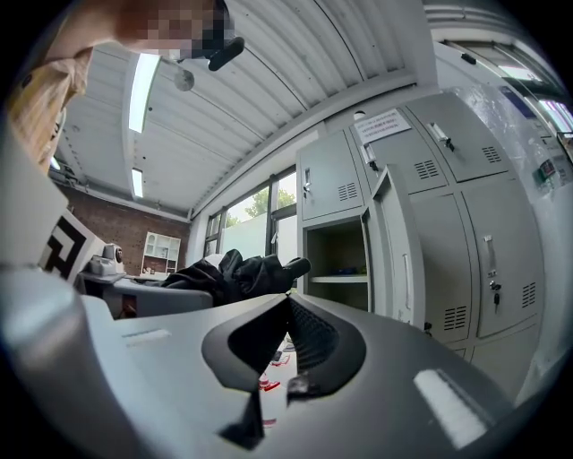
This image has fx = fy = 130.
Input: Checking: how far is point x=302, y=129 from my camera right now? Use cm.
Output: Close to 133.3cm.
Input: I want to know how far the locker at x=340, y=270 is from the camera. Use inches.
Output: Maybe 29.3in.
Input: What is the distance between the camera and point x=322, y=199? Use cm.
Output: Close to 53.2cm.
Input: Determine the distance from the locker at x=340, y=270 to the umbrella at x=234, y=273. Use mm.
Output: They're about 722mm apart.
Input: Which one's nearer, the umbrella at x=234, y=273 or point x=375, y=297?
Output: The nearer one is the umbrella at x=234, y=273.
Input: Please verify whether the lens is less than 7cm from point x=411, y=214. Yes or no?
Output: No.
